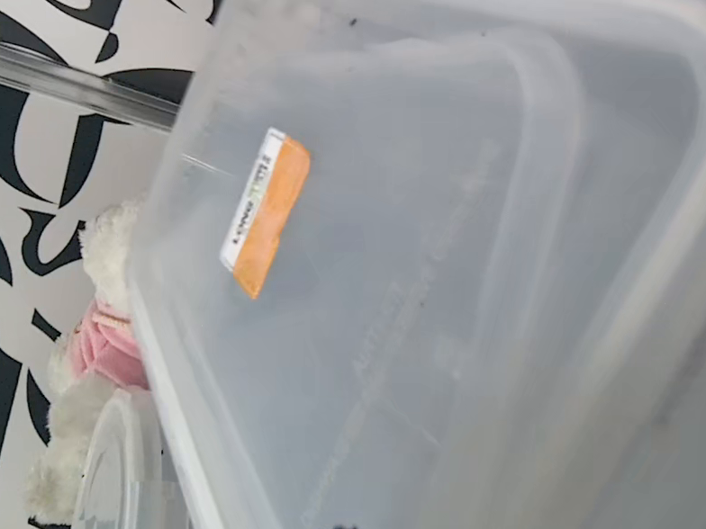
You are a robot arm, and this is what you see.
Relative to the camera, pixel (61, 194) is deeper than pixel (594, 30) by 0.645m.
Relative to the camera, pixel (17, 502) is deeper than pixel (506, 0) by 0.614m.
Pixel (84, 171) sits 0.740m from the camera.
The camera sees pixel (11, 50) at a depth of 0.669m.
